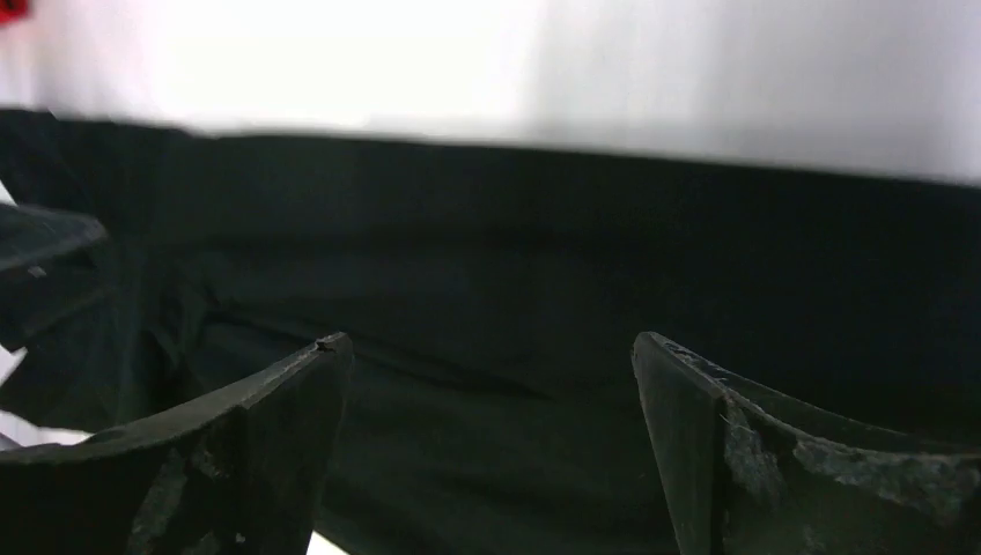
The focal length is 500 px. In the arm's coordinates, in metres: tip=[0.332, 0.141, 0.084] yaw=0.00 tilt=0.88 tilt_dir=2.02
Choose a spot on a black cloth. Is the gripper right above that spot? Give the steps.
Black cloth: at (492, 260)
Going straight down, the gripper lands at: (570, 311)
Error right in the picture ≈ -0.036 m
Error up in the picture ≈ 0.021 m
Picture right, in the arm's axes = (cos(yaw), sin(yaw)) = (cos(0.00), sin(0.00)) = (1.000, 0.000)
Picture up, in the arm's axes = (-sin(yaw), cos(yaw)) = (0.000, 1.000)
Move = error right × picture right + error up × picture up = -0.036 × (1.000, 0.000) + 0.021 × (0.000, 1.000) = (-0.036, 0.021) m
Target = tip + move = (0.332, 0.141) + (-0.036, 0.021) = (0.296, 0.162) m
Length of the move = √((-0.036)² + 0.021²) = 0.042 m
Lined up (within 0.02 m)? 0.042 ≥ 0.02, so no
